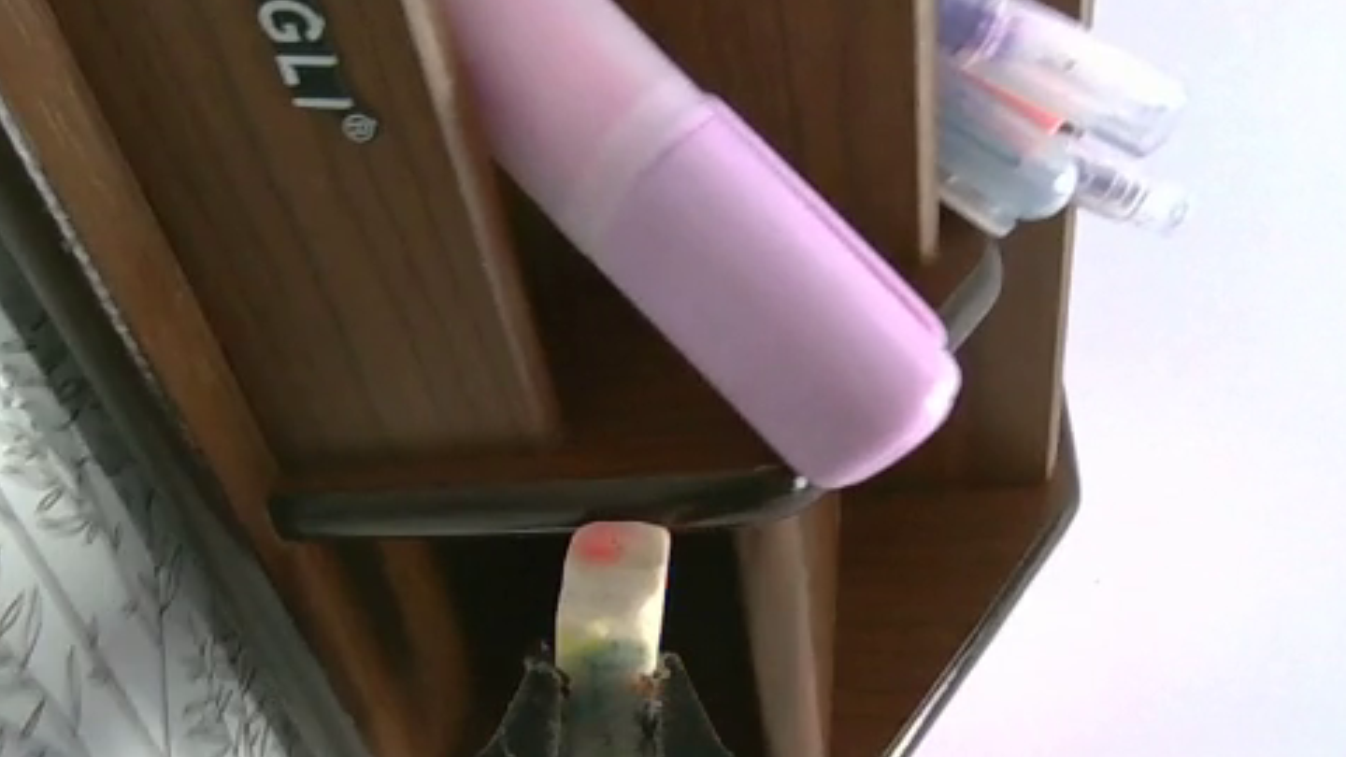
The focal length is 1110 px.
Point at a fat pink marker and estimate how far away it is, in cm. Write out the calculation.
Location: (803, 326)
Endpoints: (569, 240), (710, 99)
Size in pixels = sqrt((710 - 569)**2 + (240 - 99)**2) = 199 px
Real size ~ 2.2 cm
Depth = focal length * real size / size in pixels = 1110 * 2.2 / 199 = 12.3 cm
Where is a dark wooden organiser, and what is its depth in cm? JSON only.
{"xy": [368, 332], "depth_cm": 13.8}
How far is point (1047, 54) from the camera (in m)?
0.161
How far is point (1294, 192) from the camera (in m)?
0.389
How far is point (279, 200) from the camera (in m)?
0.128
